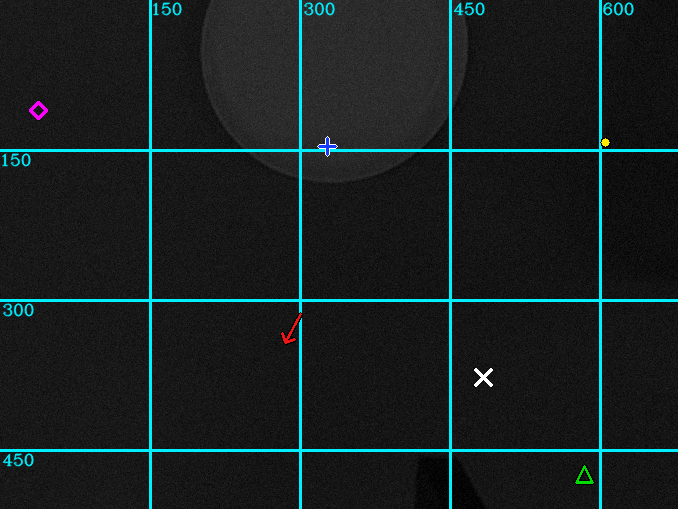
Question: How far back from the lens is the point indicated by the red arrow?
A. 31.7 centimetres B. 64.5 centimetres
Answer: B

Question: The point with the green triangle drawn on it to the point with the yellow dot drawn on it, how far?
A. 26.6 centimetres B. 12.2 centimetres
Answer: A

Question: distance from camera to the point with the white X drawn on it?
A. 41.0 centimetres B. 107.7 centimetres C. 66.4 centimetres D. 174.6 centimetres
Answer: C

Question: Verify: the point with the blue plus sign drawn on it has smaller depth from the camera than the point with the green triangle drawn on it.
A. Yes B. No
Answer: A

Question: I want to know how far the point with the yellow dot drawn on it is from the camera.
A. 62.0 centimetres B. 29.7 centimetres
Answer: A

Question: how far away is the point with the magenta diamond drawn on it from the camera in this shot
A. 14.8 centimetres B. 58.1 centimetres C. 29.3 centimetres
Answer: B

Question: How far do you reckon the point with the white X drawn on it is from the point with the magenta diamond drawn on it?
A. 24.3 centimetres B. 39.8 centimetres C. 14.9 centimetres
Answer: B

